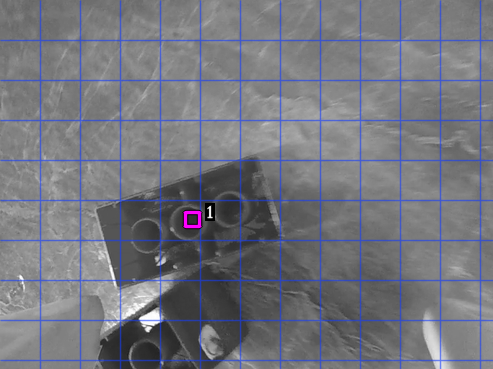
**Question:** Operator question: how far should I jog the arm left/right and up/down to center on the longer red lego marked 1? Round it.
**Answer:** 3 centimeters left; 1 centimeter up.

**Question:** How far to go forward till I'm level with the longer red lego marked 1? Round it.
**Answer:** 3 centimeters.

